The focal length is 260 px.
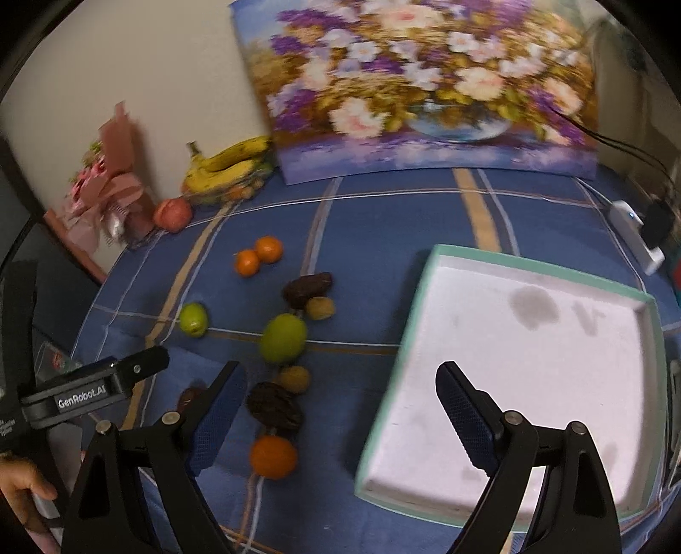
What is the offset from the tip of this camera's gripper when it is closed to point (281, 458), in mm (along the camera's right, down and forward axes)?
(-46, 91, 39)

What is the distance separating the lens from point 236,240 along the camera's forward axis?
1.247 ft

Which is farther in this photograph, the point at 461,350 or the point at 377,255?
the point at 377,255

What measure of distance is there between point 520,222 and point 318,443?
328 mm

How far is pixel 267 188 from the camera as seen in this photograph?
0.46 meters

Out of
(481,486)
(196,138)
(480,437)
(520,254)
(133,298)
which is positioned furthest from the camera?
(196,138)

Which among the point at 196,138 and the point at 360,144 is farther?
the point at 196,138

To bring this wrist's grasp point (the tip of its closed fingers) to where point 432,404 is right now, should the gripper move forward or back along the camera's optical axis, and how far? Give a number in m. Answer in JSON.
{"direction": "forward", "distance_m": 0.057}

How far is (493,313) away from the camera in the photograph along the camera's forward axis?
0.21 meters

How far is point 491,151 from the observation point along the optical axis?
0.32 metres

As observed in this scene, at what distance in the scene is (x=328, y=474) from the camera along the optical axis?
0.17 metres

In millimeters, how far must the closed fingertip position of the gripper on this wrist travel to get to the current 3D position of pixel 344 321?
126

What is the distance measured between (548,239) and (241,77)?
57.3 cm

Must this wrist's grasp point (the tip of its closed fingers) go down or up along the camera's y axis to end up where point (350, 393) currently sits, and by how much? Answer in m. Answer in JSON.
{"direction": "down", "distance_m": 0.050}

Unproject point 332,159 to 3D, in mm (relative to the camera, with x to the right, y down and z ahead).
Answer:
(-12, -221, 395)

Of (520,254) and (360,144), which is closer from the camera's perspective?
(520,254)

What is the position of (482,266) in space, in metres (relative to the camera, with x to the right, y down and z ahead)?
(0.142, -0.026, 0.232)

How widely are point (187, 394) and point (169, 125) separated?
59.8cm

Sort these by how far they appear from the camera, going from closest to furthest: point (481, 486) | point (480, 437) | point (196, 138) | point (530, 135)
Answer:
1. point (480, 437)
2. point (481, 486)
3. point (530, 135)
4. point (196, 138)

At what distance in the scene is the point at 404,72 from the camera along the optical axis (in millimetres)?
268

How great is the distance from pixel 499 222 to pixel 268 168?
0.42m

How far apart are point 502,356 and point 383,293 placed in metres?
0.13

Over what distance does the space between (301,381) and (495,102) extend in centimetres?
44.9

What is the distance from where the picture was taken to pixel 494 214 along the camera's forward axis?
275 mm

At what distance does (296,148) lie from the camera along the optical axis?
391 mm

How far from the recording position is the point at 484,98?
10.29 inches

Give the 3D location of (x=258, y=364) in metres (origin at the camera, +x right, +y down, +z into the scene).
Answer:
(-0.082, 0.074, 0.251)
